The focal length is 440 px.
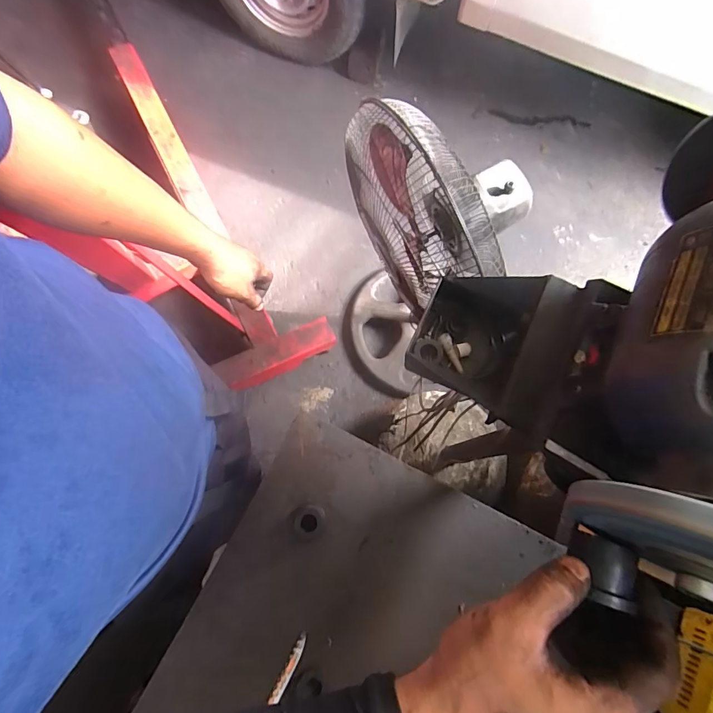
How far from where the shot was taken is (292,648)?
55.9 cm

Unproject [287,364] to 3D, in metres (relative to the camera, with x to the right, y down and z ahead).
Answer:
(-0.206, 0.024, 1.314)

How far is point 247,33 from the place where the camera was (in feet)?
5.81

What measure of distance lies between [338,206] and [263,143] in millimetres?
422

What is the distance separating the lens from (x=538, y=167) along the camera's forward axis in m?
1.87

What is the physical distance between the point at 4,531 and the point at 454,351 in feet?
1.27

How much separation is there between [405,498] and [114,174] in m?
0.52

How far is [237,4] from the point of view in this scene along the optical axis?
5.471ft

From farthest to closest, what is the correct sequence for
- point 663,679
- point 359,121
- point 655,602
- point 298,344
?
point 298,344 > point 359,121 > point 655,602 > point 663,679

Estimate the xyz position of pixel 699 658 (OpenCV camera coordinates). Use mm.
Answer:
(424, 374, 524)

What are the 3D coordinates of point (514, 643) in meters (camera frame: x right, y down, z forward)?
(0.087, 0.158, 0.236)

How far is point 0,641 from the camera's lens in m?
0.20

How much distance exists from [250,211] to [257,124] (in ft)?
1.39

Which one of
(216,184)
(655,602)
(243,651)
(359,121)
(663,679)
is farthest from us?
(216,184)

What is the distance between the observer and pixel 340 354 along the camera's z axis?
1.49 m

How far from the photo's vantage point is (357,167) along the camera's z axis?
0.70 metres

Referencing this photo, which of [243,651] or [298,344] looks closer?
[243,651]

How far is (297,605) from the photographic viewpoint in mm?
583

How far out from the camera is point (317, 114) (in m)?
1.78

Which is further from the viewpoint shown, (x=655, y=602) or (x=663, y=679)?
(x=655, y=602)

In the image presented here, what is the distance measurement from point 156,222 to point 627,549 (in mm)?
503

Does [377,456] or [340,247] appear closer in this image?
[377,456]

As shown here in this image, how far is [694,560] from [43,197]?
0.52 metres
